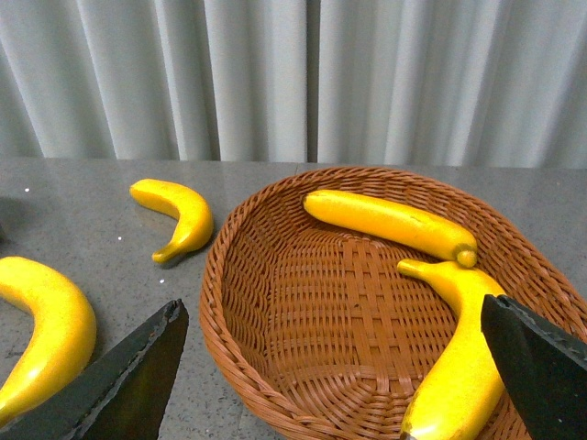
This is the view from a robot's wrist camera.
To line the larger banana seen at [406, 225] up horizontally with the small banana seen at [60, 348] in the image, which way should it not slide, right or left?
Right.
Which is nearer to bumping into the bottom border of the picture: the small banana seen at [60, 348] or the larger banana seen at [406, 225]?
The small banana.
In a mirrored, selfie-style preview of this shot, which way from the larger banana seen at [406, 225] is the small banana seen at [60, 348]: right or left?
Right.
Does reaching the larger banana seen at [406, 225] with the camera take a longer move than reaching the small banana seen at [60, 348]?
Yes.
